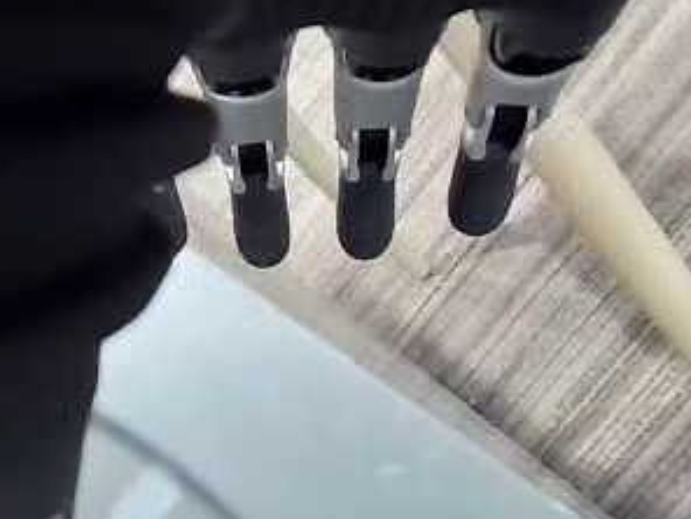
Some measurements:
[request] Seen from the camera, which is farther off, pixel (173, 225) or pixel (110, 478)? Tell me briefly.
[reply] Pixel (110, 478), I'd say.
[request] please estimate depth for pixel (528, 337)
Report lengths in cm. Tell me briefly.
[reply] I'd estimate 64.8 cm.
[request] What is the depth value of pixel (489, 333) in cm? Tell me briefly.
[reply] 68.1 cm, roughly.
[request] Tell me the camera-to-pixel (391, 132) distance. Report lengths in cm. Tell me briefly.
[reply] 17.0 cm, roughly.
